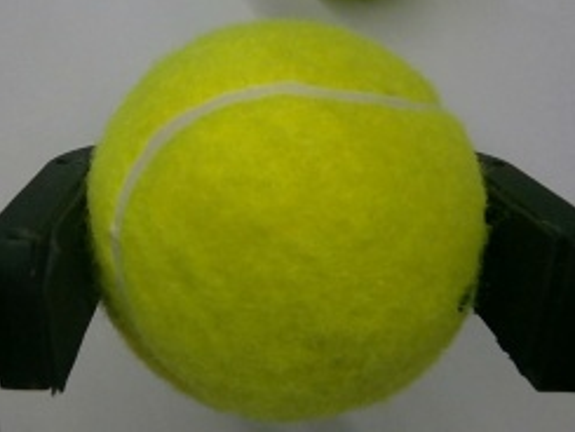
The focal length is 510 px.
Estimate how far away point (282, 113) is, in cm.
7.0
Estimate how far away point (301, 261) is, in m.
0.067
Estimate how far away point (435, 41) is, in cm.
20.4
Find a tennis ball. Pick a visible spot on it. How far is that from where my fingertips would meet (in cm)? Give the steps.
Where the fingertips would meet: pixel (271, 188), depth: about 11.2 cm
Tennis ball: pixel (285, 191), depth: about 6.8 cm
Ahead = object depth - fingertip depth = 6.8 - 11.2 = -4.4 cm
Right of the fingertips: about -0.2 cm
Down from the fingertips: about -0.3 cm
Distance = sqrt(ahead^2 + right^2 + down^2) = sqrt((-4.4)^2 + (-0.2)^2 + (-0.3)^2) = 4.4 cm
